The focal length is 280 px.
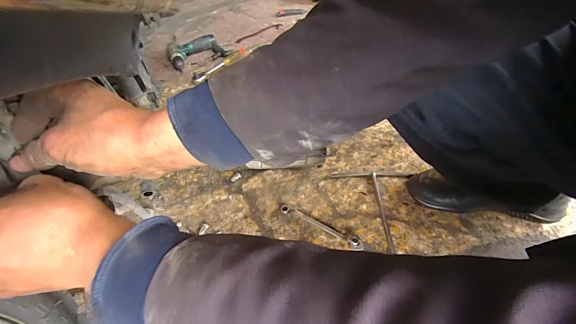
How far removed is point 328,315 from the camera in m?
0.12

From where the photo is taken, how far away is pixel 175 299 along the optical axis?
0.480ft

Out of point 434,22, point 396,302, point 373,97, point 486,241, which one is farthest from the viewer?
point 486,241

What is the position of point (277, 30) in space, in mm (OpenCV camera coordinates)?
(-50, -627, 1351)

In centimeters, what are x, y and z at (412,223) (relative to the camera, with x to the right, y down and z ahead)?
(24.0, 11.9, 54.8)

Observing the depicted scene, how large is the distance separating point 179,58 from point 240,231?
0.83 meters

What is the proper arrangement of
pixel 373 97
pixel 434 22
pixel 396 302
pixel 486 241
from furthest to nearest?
1. pixel 486 241
2. pixel 373 97
3. pixel 434 22
4. pixel 396 302

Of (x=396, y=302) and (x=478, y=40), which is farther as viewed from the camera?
(x=478, y=40)

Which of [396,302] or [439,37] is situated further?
[439,37]

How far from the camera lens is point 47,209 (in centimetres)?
18.0

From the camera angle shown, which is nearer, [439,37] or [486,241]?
[439,37]

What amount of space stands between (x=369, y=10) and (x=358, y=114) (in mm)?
68

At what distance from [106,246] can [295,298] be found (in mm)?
122

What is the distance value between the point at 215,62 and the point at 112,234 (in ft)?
3.44

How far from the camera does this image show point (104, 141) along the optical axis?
206 mm

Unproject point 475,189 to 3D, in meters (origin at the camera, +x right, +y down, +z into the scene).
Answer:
(0.321, 0.047, 0.485)

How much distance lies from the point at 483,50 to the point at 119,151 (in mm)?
254

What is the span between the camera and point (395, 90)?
0.649 ft

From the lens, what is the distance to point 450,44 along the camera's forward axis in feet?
0.57

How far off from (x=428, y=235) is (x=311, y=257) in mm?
454

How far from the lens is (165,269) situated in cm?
15.7

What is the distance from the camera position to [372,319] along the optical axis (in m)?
0.12

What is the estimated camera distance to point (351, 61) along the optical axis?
184 millimetres
